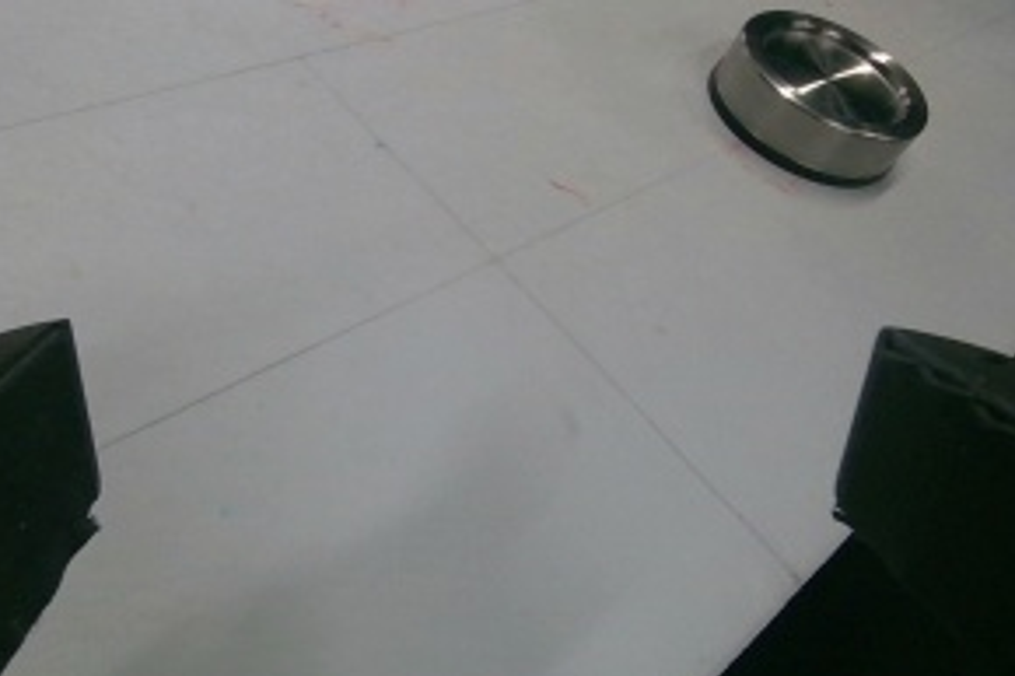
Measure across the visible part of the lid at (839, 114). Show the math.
Real size ≈ 6.9 cm
Edges: (734, 38), (899, 157)
Size in pixels = √((899 − 734)² + (157 − 38)²) = 203 px
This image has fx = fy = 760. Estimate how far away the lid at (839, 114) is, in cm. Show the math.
Distance from the camera = focal length × real size / size in pixels = 760 × 6.9 / 203 = 25.8 cm
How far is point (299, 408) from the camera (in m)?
0.162
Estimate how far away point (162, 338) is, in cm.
16.4
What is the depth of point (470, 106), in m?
0.236
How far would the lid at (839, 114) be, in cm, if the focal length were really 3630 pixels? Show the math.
Distance from the camera = focal length × real size / size in pixels = 3630 × 6.9 / 203 = 123.4 cm
